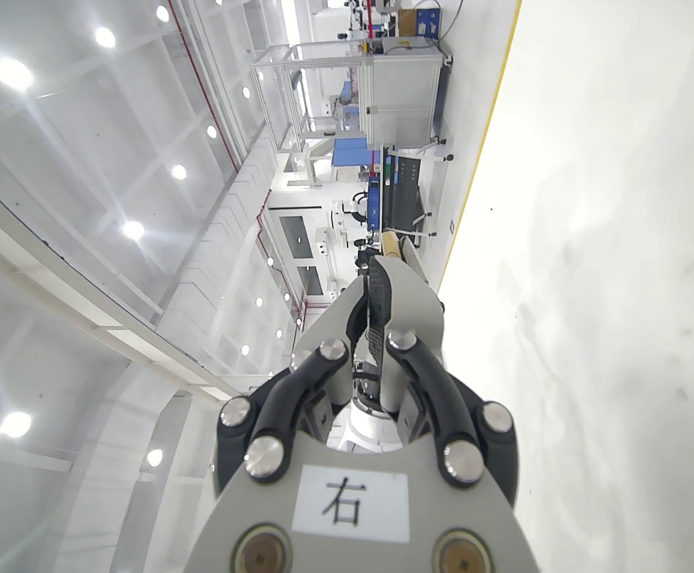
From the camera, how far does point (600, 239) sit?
21.0cm

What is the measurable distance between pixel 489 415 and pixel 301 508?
0.058 m

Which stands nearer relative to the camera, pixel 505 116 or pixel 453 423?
pixel 453 423

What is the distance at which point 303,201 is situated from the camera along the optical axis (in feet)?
20.262

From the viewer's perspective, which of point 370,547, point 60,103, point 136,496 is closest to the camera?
point 370,547

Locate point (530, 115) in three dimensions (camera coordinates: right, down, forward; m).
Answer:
(0.211, -0.197, 0.295)

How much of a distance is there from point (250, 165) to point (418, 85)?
4274 millimetres

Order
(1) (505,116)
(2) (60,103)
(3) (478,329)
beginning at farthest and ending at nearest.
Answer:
1. (2) (60,103)
2. (3) (478,329)
3. (1) (505,116)

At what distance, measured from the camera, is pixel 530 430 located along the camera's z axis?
1.053 ft

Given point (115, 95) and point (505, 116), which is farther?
point (115, 95)

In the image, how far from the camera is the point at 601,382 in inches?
8.41

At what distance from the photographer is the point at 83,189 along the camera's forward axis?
311.8 centimetres

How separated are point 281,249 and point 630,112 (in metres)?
7.255

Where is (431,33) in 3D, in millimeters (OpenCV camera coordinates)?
(978, -2930, 2914)

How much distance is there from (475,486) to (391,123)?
3468 millimetres

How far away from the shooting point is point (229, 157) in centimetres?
567.6

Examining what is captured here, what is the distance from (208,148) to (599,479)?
6420mm

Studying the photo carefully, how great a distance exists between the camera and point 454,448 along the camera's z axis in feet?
0.232

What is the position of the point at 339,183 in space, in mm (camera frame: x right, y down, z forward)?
(-150, -2273, 5914)

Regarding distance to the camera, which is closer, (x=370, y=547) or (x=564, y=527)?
(x=370, y=547)

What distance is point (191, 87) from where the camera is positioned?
4.617m

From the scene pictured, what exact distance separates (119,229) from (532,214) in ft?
15.505

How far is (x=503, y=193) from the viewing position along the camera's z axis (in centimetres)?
36.9
